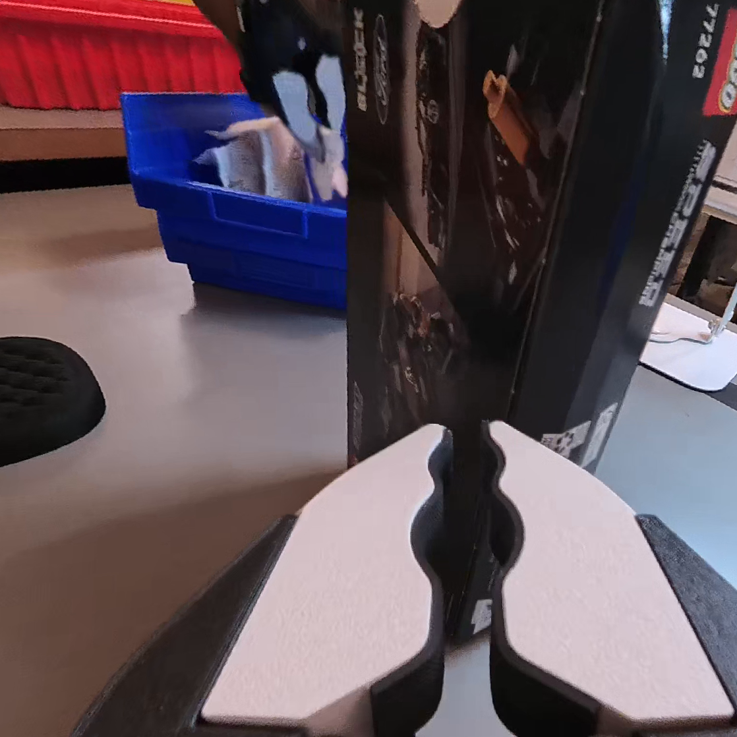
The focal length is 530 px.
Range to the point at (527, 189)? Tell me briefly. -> 0.144 m from the camera.
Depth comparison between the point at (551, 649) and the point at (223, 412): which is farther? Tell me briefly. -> Probably the point at (223, 412).
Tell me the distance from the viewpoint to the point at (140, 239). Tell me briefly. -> Around 0.664 m.
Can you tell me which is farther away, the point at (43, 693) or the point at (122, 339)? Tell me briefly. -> the point at (122, 339)
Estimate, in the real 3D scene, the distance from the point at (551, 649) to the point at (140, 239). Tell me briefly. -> Best guess: 0.674 m.
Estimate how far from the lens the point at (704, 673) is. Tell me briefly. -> Estimated at 0.055 m.
